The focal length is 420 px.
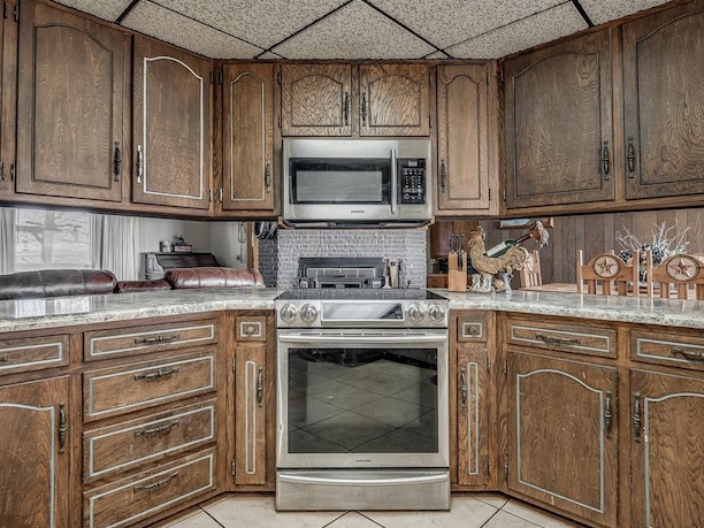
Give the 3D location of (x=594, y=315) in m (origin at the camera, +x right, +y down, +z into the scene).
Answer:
(0.90, 0.19, 1.55)

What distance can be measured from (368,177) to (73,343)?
1502 millimetres

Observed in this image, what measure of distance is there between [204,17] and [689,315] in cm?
229

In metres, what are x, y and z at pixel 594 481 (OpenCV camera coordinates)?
(0.92, 0.82, 1.58)

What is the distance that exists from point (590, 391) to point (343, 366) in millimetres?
967

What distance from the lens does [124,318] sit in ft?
5.11

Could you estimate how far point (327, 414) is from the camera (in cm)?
181

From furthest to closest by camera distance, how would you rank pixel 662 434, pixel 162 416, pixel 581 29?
pixel 581 29, pixel 162 416, pixel 662 434

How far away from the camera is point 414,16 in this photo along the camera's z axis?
191 centimetres

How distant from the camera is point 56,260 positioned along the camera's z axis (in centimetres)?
665

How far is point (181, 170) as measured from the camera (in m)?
2.23

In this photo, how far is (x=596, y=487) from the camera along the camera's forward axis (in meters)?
1.57

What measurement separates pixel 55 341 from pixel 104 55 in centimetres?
137

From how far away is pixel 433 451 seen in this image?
179 cm

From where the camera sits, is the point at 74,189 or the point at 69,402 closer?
the point at 69,402

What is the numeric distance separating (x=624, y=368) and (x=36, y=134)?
2513 millimetres

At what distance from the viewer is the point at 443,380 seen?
1.80 meters

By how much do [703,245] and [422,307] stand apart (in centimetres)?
429

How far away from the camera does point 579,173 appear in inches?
80.5

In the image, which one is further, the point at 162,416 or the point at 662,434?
the point at 162,416

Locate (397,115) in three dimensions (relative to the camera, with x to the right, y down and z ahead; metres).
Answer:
(0.25, -0.82, 2.31)

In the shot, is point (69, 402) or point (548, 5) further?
point (548, 5)

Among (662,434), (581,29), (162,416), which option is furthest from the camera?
(581,29)
